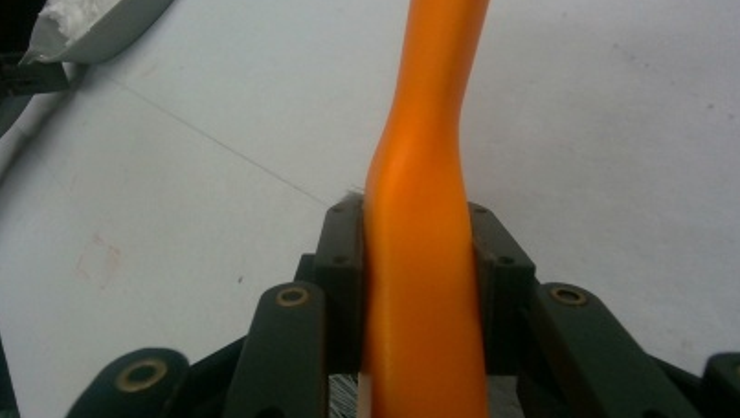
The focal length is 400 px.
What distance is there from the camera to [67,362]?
0.754 ft

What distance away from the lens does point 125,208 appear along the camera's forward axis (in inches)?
9.75

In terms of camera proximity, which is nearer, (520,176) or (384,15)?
(520,176)

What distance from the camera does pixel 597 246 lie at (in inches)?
4.28

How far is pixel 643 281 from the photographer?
0.331ft

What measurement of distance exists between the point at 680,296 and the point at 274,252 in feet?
0.46

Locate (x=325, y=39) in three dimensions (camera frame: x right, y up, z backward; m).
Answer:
(-0.022, 0.083, -0.196)

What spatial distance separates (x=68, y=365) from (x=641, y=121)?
299 millimetres

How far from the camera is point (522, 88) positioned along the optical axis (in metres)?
0.13

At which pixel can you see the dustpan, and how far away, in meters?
(100, 28), 0.314 meters

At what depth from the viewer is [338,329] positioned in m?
0.08

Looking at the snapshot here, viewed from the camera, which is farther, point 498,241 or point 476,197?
point 476,197

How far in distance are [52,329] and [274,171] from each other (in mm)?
193

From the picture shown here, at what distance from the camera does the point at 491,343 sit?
76mm

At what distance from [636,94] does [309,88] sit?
0.438ft

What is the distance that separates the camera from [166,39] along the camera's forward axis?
293 millimetres

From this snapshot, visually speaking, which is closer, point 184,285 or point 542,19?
point 542,19

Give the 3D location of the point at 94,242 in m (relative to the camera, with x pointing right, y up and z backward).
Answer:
(-0.177, -0.022, -0.255)
